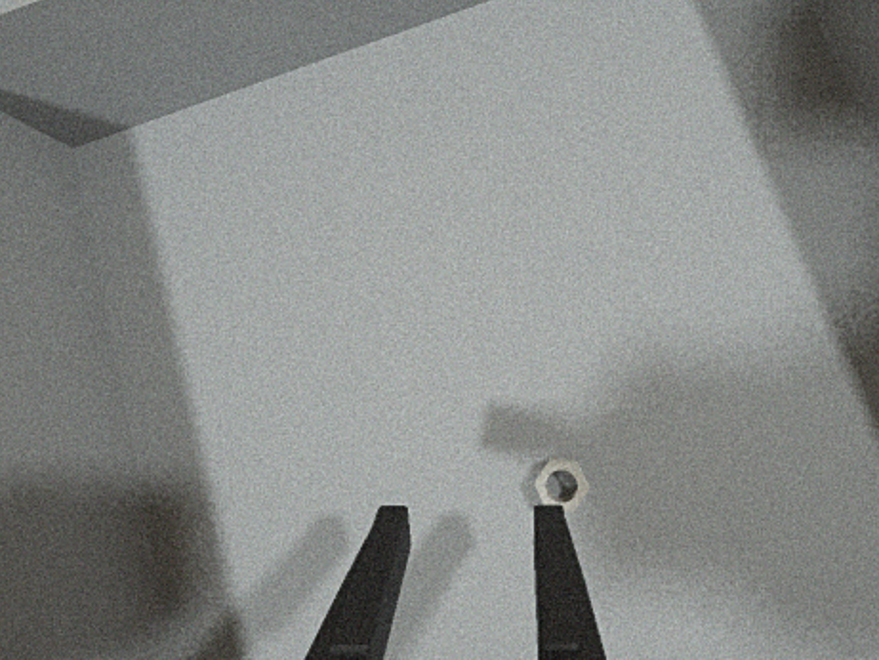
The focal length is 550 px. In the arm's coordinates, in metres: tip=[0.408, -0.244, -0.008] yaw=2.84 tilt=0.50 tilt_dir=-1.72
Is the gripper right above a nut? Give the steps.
Nut: pixel (550, 496)
Where the gripper would land: (494, 493)
Offset right in the image ≈ 0.016 m
Offset up in the image ≈ 0.001 m
Image right, in the arm's axes = (cos(yaw), sin(yaw)) = (cos(2.84), sin(2.84)) = (-0.955, 0.297)
Image up, in the arm's axes = (-sin(yaw), cos(yaw)) = (-0.297, -0.955)
Move = offset right * image right + offset up * image up = 0.016 * (-0.955, 0.297) + 0.001 * (-0.297, -0.955) = (-0.016, 0.004) m
New position = tip + move = (0.408, -0.244) + (-0.016, 0.004) = (0.392, -0.240) m
Distance to move = sqrt((-0.016)^2 + 0.004^2) = 0.016 m
Lined up (within 0.02 m)? 0.016 < 0.02, so yes
